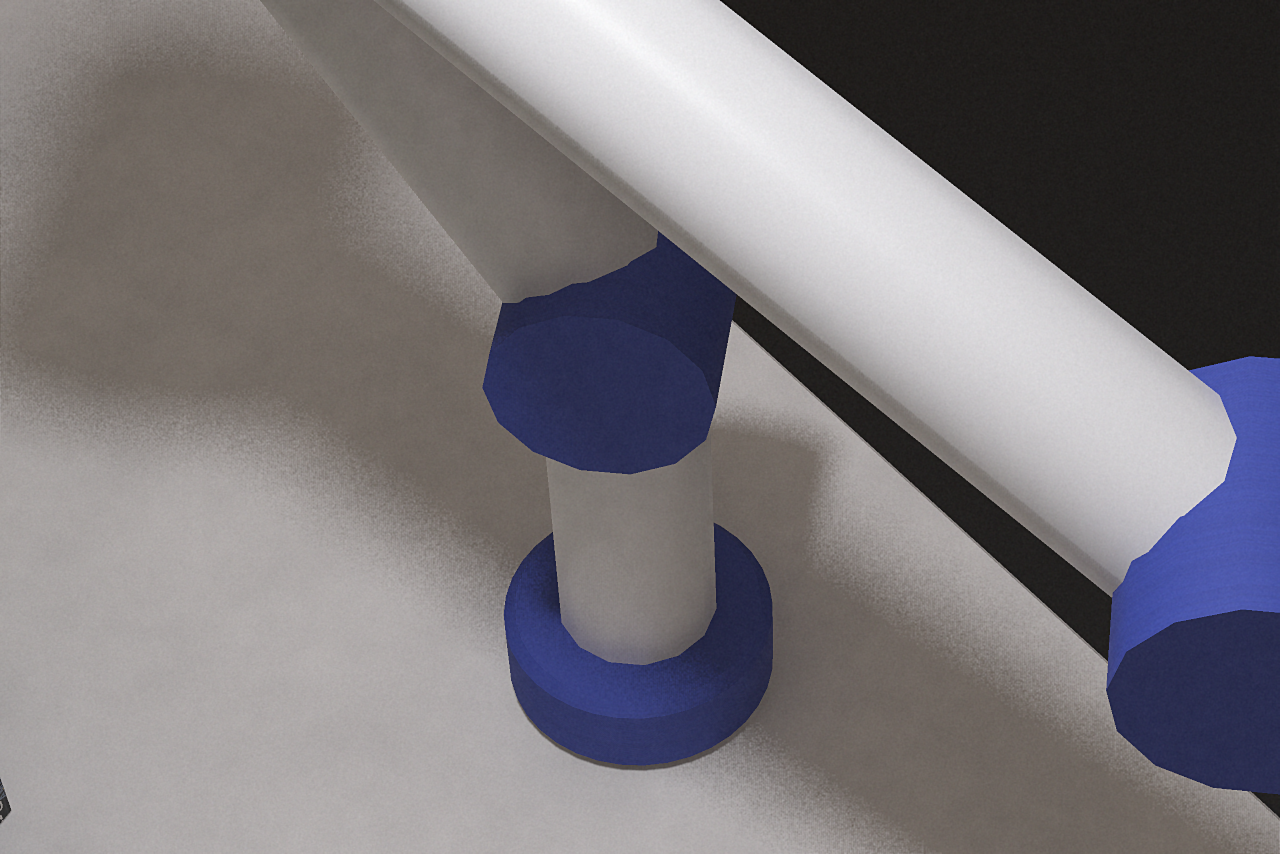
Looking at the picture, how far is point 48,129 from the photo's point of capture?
4.122ft

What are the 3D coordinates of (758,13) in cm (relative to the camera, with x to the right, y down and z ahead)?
(8.5, -29.8, 219.3)

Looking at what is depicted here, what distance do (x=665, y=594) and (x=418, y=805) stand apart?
0.115 metres

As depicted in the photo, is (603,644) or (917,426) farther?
(603,644)

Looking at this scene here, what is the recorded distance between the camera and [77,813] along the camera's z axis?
40.59 inches

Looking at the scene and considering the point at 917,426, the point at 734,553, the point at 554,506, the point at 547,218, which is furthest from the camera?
the point at 734,553

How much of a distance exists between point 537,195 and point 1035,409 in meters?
0.213

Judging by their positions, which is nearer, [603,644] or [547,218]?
[547,218]

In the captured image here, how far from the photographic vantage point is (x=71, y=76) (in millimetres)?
1277

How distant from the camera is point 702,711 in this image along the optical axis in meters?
1.016

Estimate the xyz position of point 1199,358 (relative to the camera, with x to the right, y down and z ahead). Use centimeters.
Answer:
(36.0, -4.4, 195.6)

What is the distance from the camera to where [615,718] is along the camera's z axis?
1.011 m

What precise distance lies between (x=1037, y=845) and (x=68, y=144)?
1.665ft

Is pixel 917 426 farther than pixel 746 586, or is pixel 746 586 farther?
pixel 746 586

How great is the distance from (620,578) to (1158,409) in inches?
12.45

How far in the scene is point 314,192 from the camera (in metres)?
1.226

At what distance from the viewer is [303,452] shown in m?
1.134

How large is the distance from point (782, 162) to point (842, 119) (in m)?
0.020

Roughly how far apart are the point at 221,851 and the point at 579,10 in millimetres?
401

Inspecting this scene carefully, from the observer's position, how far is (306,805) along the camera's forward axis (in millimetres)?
1030

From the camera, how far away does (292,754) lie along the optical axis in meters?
1.044

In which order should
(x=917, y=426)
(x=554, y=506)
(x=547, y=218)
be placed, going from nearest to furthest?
(x=917, y=426) < (x=547, y=218) < (x=554, y=506)

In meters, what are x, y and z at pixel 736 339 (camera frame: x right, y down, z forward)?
(0.037, -0.033, 1.163)
